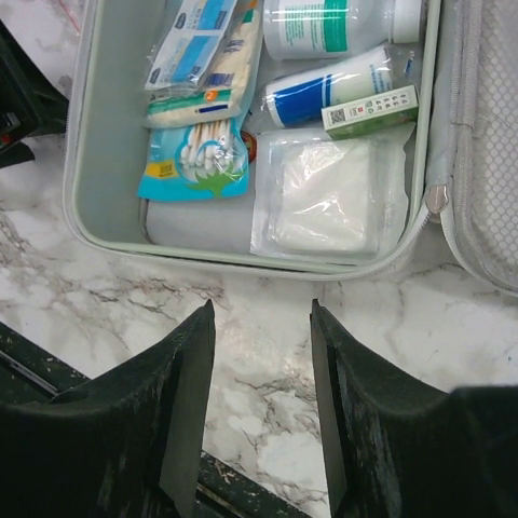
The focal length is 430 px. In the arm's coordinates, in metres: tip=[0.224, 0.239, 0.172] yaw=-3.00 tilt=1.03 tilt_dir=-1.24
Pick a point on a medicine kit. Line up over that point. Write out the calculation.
Medicine kit: pixel (201, 257)
Where the gripper would land: (337, 315)
Offset right in the picture ≈ -0.064 m
Offset up in the picture ≈ 0.034 m
Picture right, in the arm's axes = (cos(yaw), sin(yaw)) = (cos(-3.00), sin(-3.00)) = (-0.990, -0.141)
Picture up, in the arm's axes = (-sin(yaw), cos(yaw)) = (0.141, -0.990)
Move = offset right · picture right + offset up · picture up = -0.064 · (-0.990, -0.141) + 0.034 · (0.141, -0.990) = (0.068, -0.025) m
Target = tip + move = (0.224, 0.239) + (0.068, -0.025) = (0.292, 0.214) m
Distance to move = √(0.068² + (-0.025)²) = 0.072 m
Already lined up (within 0.02 m)? 0.072 ≥ 0.02, so no
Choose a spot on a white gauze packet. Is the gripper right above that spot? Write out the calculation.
White gauze packet: pixel (325, 200)
Where the gripper would land: (337, 315)
Offset right in the picture ≈ 0.000 m
Offset up in the picture ≈ 0.075 m
Picture right, in the arm's axes = (cos(yaw), sin(yaw)) = (cos(-3.00), sin(-3.00)) = (-0.990, -0.141)
Picture up, in the arm's axes = (-sin(yaw), cos(yaw)) = (0.141, -0.990)
Move = offset right · picture right + offset up · picture up = 0.000 · (-0.990, -0.141) + 0.075 · (0.141, -0.990) = (0.011, -0.074) m
Target = tip + move = (0.224, 0.239) + (0.011, -0.074) = (0.235, 0.165) m
Distance to move = √(0.011² + (-0.074)²) = 0.075 m
Lined up (within 0.02 m)? 0.075 ≥ 0.02, so no
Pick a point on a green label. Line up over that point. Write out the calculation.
Green label: pixel (330, 24)
Where the gripper would land: (337, 315)
Offset right in the picture ≈ 0.011 m
Offset up in the picture ≈ 0.181 m
Picture right, in the arm's axes = (cos(yaw), sin(yaw)) = (cos(-3.00), sin(-3.00)) = (-0.990, -0.141)
Picture up, in the arm's axes = (-sin(yaw), cos(yaw)) = (0.141, -0.990)
Move = offset right · picture right + offset up · picture up = 0.011 · (-0.990, -0.141) + 0.181 · (0.141, -0.990) = (0.015, -0.181) m
Target = tip + move = (0.224, 0.239) + (0.015, -0.181) = (0.239, 0.058) m
Distance to move = √(0.015² + (-0.181)²) = 0.182 m
Already lined up (within 0.02 m)? 0.182 ≥ 0.02, so no
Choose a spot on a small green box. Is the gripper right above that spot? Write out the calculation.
Small green box: pixel (370, 111)
Where the gripper would land: (337, 315)
Offset right in the picture ≈ 0.032 m
Offset up in the picture ≈ 0.122 m
Picture right, in the arm's axes = (cos(yaw), sin(yaw)) = (cos(-3.00), sin(-3.00)) = (-0.990, -0.141)
Picture up, in the arm's axes = (-sin(yaw), cos(yaw)) = (0.141, -0.990)
Move = offset right · picture right + offset up · picture up = 0.032 · (-0.990, -0.141) + 0.122 · (0.141, -0.990) = (-0.014, -0.125) m
Target = tip + move = (0.224, 0.239) + (-0.014, -0.125) = (0.210, 0.114) m
Distance to move = √((-0.014)² + (-0.125)²) = 0.126 m
Lined up (within 0.02 m)? 0.126 ≥ 0.02, so no
